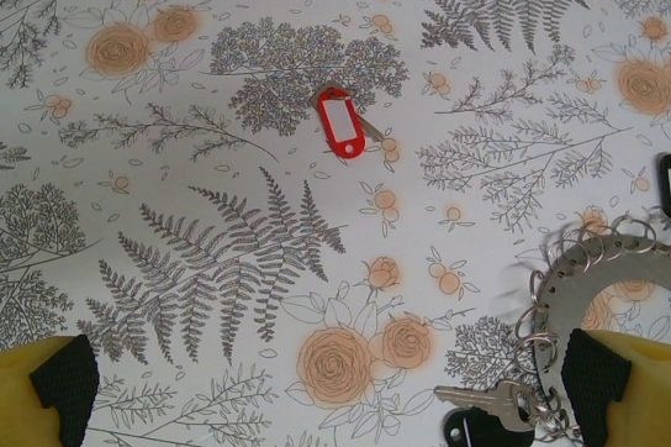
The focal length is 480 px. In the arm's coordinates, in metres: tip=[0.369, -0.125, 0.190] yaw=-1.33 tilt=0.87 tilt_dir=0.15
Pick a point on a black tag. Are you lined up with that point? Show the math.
Black tag: pixel (489, 424)
Where the gripper would land if lowered vertically: (295, 376)
Offset right in the picture ≈ 0.102 m
Offset up in the picture ≈ -0.025 m
Picture right, in the arm's axes = (cos(yaw), sin(yaw)) = (cos(-1.33), sin(-1.33)) = (0.238, -0.971)
Picture up, in the arm's axes = (-sin(yaw), cos(yaw)) = (0.971, 0.238)
Move = offset right * picture right + offset up * picture up = 0.102 * (0.238, -0.971) + (-0.025) * (0.971, 0.238) = (0.000, -0.105) m
Target = tip + move = (0.369, -0.125) + (0.000, -0.105) = (0.369, -0.230) m
Length of the move = sqrt(0.000^2 + (-0.105)^2) = 0.105 m
Lined up (within 0.02 m)? 0.105 >= 0.02, so no
